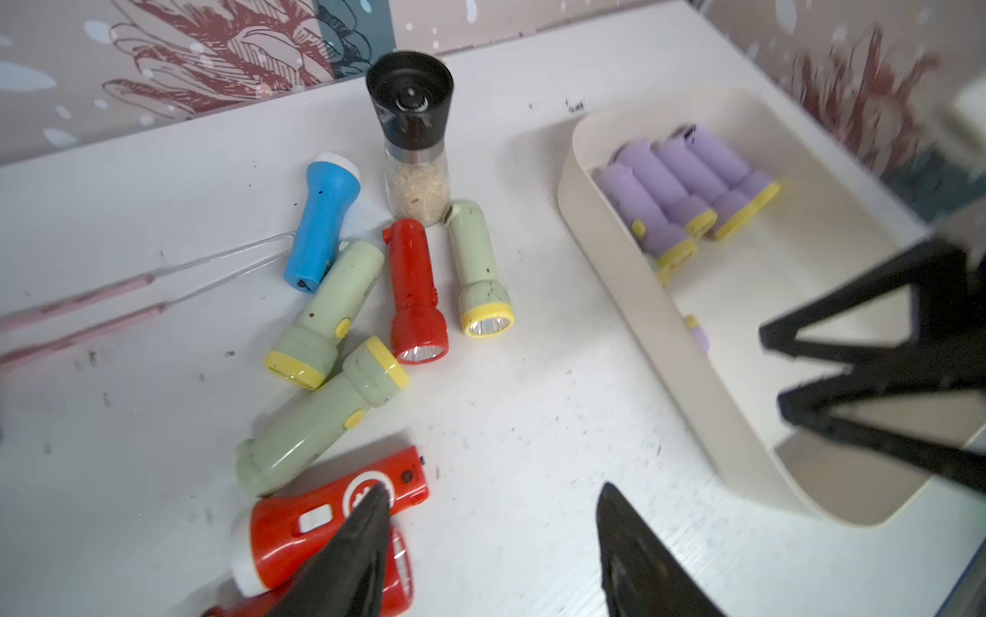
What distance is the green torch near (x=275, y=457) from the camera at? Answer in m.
About 0.230 meters from the camera.
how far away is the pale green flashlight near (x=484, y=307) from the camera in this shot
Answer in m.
The camera is 0.280 meters from the pale green flashlight near (x=484, y=307).
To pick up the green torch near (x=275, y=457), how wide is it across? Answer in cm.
Roughly 3.5 centimeters.
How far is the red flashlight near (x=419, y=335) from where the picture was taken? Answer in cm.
About 26.6 centimeters.
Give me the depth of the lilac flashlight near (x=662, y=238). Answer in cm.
Estimated at 33.4 centimeters.
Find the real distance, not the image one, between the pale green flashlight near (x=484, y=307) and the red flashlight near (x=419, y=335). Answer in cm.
About 5.5 centimeters apart.
